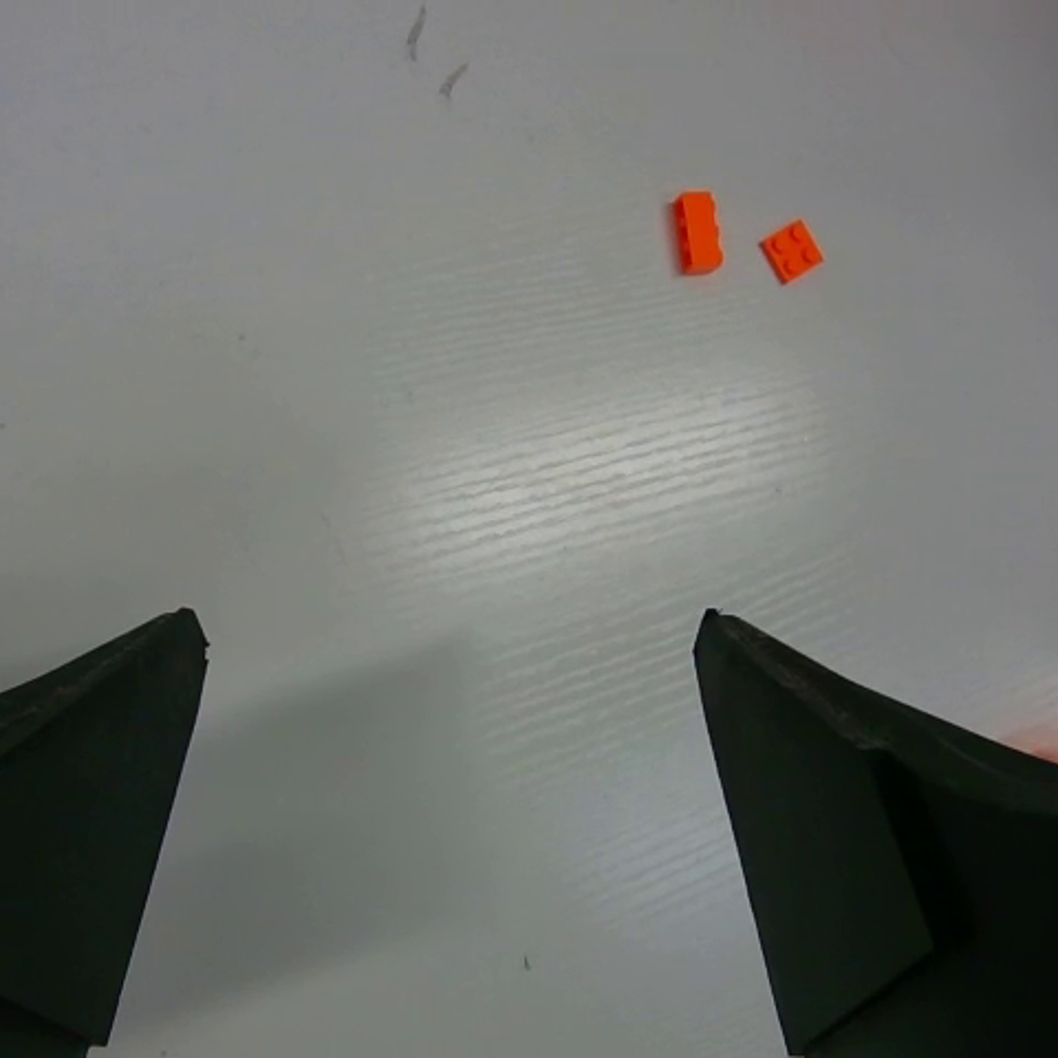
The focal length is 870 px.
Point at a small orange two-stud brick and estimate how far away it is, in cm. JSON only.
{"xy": [693, 210], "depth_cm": 26.7}
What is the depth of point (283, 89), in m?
0.246
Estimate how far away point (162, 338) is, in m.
0.234
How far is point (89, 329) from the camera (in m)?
0.230
